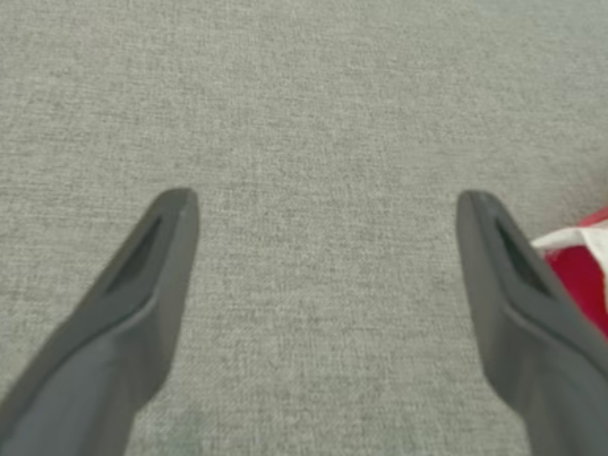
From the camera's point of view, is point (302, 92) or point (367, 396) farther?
point (302, 92)

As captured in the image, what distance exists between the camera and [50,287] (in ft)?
0.516

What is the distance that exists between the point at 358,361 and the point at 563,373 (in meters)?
0.090

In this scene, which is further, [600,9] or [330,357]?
[600,9]

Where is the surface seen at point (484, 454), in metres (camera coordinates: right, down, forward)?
(0.042, 0.052, 0.152)

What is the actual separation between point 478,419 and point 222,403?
0.199 ft

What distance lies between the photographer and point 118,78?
214mm

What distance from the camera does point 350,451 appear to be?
0.146m

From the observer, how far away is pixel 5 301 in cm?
15.3

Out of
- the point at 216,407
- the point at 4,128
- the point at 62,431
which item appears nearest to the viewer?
the point at 62,431

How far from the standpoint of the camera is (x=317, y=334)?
0.163m

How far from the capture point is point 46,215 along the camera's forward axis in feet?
0.561

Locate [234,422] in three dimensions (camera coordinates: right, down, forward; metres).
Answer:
(-0.015, 0.043, 0.145)

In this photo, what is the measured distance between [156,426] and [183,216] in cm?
6.4

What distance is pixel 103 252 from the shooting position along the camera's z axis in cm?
16.7

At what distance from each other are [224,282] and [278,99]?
0.081 meters

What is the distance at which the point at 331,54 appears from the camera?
24.8 cm

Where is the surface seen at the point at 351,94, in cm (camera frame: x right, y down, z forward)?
(1.7, -4.9, 23.2)

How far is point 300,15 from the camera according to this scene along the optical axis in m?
0.267

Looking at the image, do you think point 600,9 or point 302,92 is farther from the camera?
point 600,9

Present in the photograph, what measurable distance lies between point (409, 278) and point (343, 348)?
0.031 meters

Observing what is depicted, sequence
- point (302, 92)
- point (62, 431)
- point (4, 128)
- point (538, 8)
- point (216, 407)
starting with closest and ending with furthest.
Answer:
point (62, 431)
point (216, 407)
point (4, 128)
point (302, 92)
point (538, 8)

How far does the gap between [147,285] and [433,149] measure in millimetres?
153
